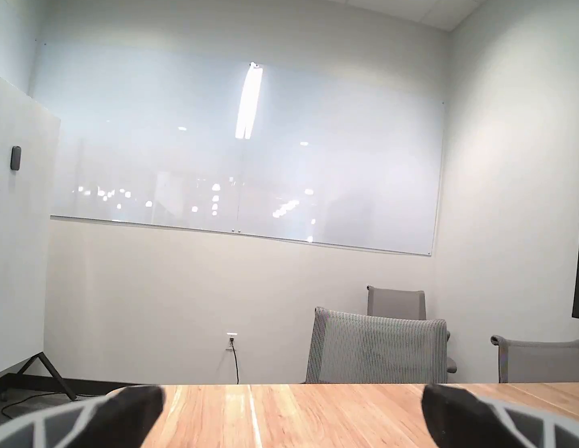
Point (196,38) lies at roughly 2.9 metres from the camera.
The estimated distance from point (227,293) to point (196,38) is 1.8 metres.
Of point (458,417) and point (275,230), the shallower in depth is point (458,417).
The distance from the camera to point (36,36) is 2.6 metres.
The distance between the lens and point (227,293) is 2.7 metres.
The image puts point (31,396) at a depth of 2.3 metres.
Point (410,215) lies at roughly 3.0 metres from the camera.
